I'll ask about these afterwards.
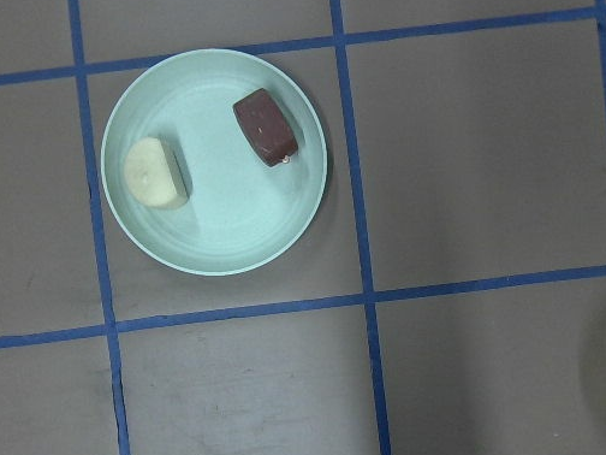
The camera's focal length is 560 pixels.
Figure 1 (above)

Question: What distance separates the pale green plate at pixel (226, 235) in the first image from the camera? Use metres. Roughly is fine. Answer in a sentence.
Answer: It's 0.51 m away.

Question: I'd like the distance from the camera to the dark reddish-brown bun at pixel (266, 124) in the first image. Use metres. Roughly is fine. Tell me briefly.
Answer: About 0.47 m from the camera.

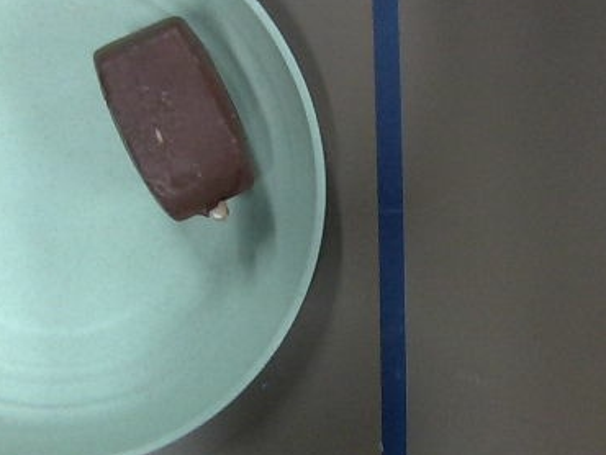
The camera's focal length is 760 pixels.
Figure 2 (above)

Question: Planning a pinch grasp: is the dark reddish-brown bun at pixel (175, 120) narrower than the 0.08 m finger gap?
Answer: yes

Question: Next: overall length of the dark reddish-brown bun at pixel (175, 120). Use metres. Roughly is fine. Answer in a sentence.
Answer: I'd guess 0.07 m.

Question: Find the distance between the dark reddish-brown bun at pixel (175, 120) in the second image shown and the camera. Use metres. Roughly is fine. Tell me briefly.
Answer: Maybe 0.24 m.

